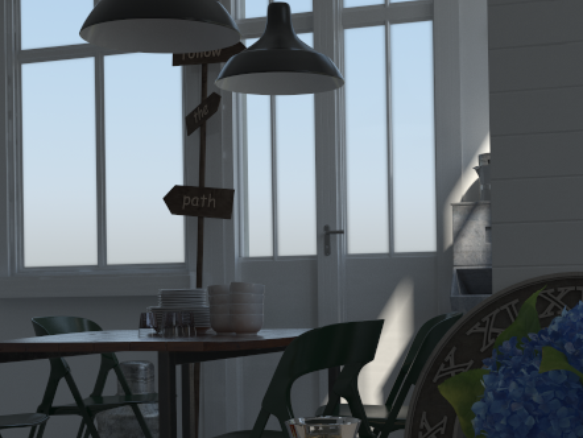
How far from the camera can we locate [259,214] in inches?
274

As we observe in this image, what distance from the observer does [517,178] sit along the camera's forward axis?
12.9ft

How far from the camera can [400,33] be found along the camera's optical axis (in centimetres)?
667

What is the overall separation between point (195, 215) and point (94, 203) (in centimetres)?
91

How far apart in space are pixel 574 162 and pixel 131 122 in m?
4.02

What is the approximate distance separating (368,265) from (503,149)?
2768 millimetres

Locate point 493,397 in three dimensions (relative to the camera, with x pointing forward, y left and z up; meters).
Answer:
(1.11, -0.20, -0.17)

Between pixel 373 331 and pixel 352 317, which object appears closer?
pixel 373 331

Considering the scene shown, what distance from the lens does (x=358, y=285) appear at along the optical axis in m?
6.67

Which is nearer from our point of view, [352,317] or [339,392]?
[339,392]

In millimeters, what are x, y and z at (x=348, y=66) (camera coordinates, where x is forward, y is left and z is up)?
(6788, -334, 875)

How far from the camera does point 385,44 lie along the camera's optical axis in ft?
22.0

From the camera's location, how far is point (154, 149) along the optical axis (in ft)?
23.8

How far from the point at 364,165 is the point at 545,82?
2848 millimetres

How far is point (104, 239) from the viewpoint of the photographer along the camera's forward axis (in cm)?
738

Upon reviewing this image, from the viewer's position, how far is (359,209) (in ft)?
22.0

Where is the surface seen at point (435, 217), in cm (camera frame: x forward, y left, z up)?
(652, -81, 1)

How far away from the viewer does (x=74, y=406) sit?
5556mm

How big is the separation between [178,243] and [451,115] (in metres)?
1.87

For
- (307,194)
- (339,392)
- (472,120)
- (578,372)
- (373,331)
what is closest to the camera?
(578,372)

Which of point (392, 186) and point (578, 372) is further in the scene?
point (392, 186)

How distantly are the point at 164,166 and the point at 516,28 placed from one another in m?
3.64

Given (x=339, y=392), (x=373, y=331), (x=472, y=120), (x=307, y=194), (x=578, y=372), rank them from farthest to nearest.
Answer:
(x=307, y=194) → (x=472, y=120) → (x=339, y=392) → (x=373, y=331) → (x=578, y=372)
